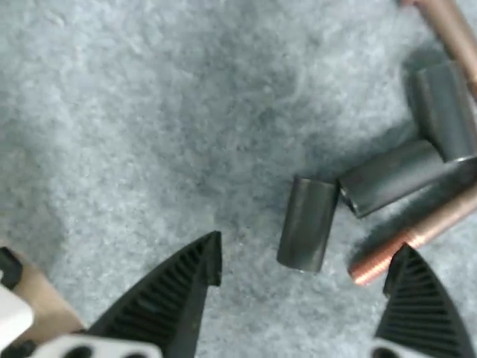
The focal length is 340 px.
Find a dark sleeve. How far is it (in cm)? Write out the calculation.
Location: (306, 221)
Opposite edges: (297, 268), (318, 180)
Size in the image = sqrt((318 - 297)^2 + (268 - 180)^2) = 90 px
Real size ≈ 3.3 cm
Distance = focal length * real size / size in the image = 340 * 3.3 / 90 = 12.5 cm
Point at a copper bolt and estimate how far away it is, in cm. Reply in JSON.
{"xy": [417, 236], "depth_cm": 12.4}
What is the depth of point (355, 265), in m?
0.13
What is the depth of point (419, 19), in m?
0.13
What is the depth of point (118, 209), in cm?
14.6
